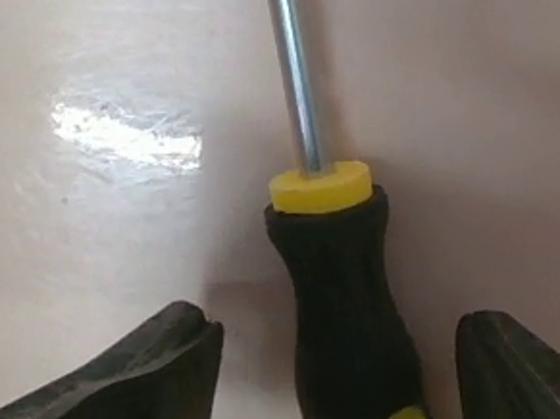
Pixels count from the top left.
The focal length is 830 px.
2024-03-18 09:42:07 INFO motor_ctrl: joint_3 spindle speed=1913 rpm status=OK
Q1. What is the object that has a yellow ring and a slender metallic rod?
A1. It is a screwdriver.

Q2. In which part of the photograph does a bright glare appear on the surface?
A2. The upper left.

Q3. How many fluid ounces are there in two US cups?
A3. 16 fluid ounces

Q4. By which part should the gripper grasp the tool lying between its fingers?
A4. The gripper should grasp it firmly around the thick black handle.

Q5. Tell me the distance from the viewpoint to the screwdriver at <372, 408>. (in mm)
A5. Approx. 136 millimeters

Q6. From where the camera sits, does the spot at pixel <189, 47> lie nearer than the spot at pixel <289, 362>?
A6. Yes

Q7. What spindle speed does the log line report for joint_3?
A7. 1913 rpm

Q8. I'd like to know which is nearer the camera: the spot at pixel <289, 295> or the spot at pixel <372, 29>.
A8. The spot at pixel <372, 29>

